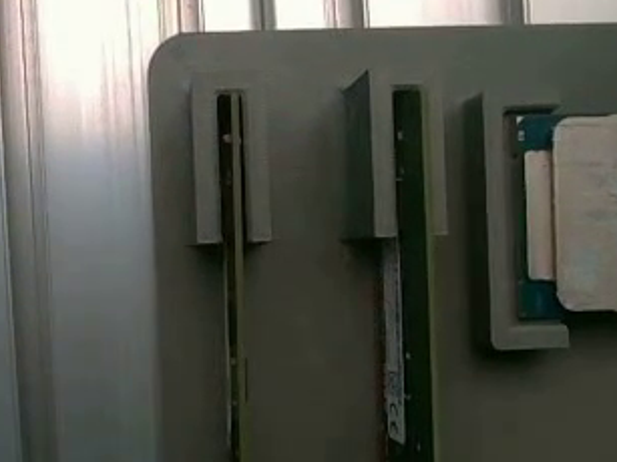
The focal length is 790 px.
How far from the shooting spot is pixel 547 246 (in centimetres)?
18.2

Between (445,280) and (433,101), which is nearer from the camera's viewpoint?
(433,101)

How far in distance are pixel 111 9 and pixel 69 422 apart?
0.325 ft

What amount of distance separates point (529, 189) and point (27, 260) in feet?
0.379

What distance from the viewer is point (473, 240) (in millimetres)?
189

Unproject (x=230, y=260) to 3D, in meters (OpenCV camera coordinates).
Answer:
(-0.017, 0.006, 0.164)

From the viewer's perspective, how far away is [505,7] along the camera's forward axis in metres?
0.203

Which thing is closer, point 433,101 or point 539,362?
point 433,101

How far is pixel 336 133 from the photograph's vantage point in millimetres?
187

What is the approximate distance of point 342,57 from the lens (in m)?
0.189

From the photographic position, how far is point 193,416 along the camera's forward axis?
0.181 meters

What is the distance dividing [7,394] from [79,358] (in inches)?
0.77

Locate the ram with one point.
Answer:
[232, 308]

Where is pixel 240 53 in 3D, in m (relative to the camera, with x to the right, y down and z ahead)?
(-0.016, -0.041, 0.186)

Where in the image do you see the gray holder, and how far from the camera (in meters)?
(599, 444), 0.195 meters

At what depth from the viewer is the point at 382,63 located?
19.1 cm

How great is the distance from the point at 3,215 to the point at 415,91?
9.7 cm

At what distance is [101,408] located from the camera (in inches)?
7.11
